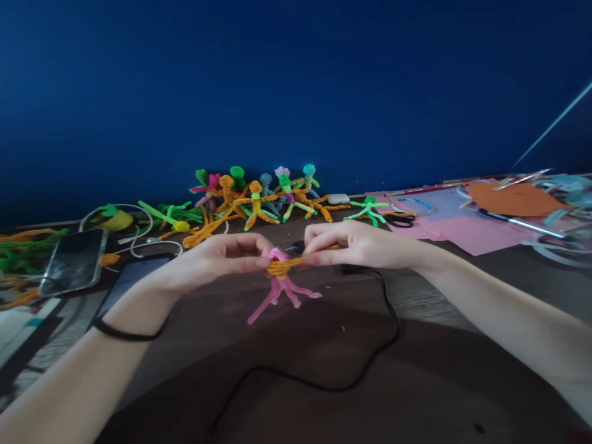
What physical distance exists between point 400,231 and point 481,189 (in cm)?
27.3

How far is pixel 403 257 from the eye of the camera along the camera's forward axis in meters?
0.170

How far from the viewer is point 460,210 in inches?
17.56

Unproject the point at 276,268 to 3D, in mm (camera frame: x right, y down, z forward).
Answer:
(-18, 58, 183)

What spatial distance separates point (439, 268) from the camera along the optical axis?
17.5cm

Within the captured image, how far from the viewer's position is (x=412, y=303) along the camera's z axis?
26.6 cm

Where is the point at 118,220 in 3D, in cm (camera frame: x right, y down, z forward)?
(-36.3, -0.5, 39.7)

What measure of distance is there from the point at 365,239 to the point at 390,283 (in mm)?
171

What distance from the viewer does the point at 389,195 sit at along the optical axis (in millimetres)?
521

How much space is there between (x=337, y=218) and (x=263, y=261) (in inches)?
11.94

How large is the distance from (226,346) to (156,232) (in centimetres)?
34.0

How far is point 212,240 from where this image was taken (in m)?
0.188

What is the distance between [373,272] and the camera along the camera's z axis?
312 millimetres

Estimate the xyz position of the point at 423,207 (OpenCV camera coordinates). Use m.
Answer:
(0.297, -0.046, 0.464)

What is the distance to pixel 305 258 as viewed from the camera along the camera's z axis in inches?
7.42

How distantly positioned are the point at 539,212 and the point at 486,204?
3.64 inches

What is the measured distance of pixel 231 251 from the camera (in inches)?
7.85

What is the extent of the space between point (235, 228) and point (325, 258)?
0.293 m
